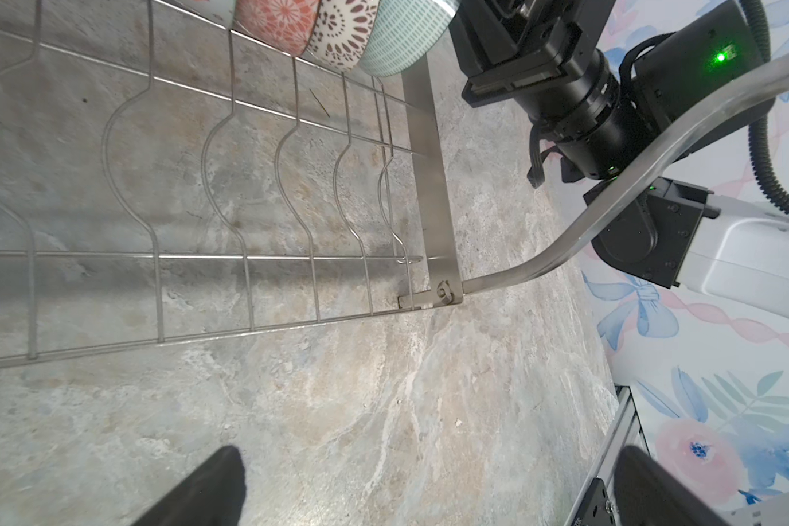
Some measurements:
How far in front of the tool tip does the pale green bowl @ x=410, y=11 sit along the approach axis, ignoring sideways offset? I need it in meters. Tell me briefly.
0.191 metres more.

Sideways distance, fingertips to the pale green bowl @ x=410, y=11? I need it in meters. Tell me briefly.
0.010 metres left, more or less.

